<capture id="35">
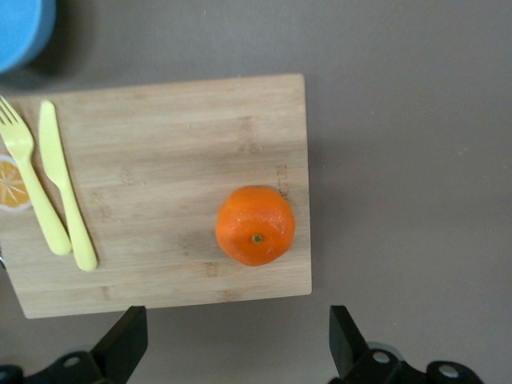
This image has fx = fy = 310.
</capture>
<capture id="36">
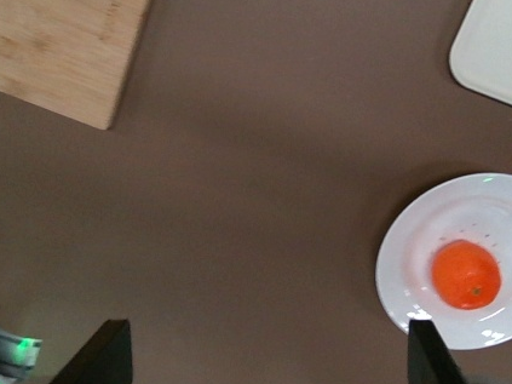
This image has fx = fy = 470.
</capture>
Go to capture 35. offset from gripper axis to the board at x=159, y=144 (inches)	left 3.3, up 3.9
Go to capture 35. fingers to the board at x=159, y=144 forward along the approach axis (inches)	5.5
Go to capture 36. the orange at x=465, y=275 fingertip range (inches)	15.7
